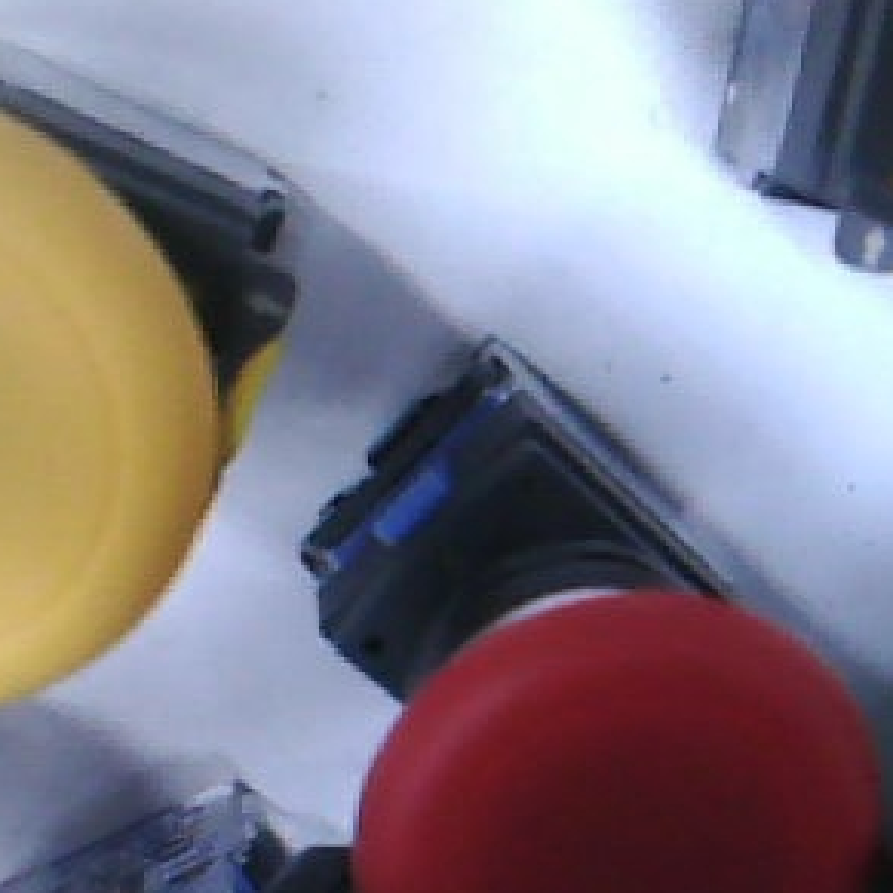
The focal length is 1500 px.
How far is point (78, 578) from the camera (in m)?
0.09
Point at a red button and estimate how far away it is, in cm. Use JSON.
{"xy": [621, 814], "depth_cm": 10.6}
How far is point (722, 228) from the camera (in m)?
0.17
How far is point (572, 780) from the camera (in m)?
0.10
